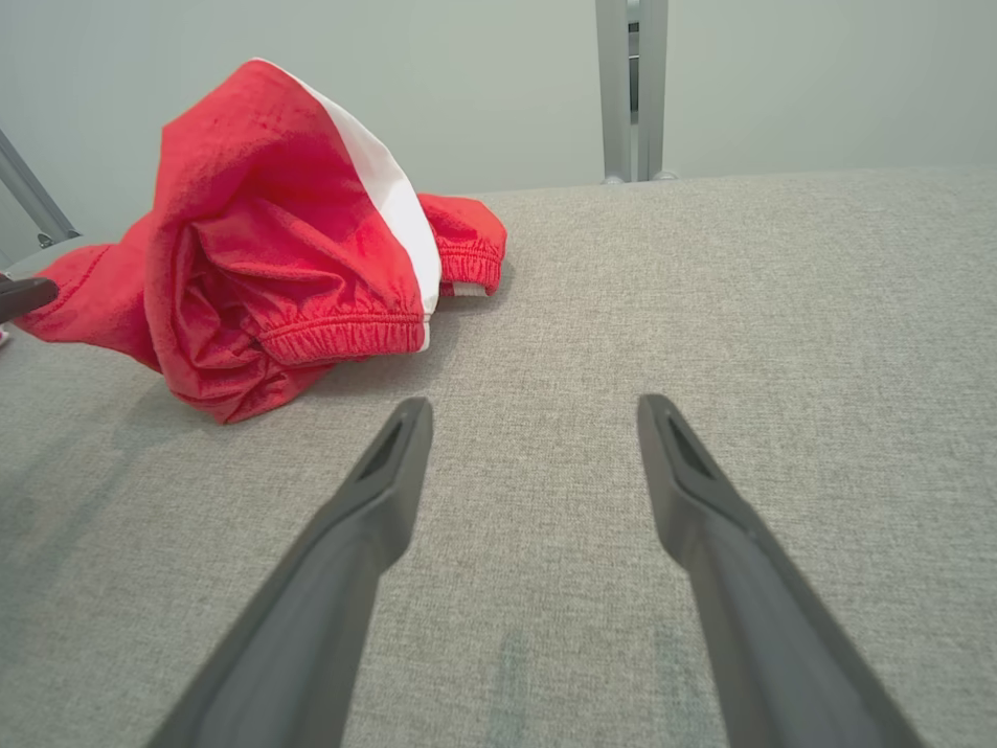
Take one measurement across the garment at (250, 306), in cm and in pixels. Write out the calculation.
Physical span: about 14.2 cm
Endpoints: (186, 401), (369, 133)
Span in the image = sqrt((369 - 186)^2 + (401 - 133)^2) = 325 px
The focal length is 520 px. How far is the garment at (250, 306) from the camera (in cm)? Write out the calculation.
Distance from the camera = focal length * physical span / span in the image = 520 * 14.2 / 325 = 22.7 cm
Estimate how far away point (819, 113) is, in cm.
60.4
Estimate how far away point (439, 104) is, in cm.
67.1
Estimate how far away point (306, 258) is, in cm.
22.6
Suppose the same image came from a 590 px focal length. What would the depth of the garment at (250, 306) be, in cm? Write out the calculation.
Distance from the camera = focal length * physical span / span in the image = 590 * 14.2 / 325 = 25.8 cm
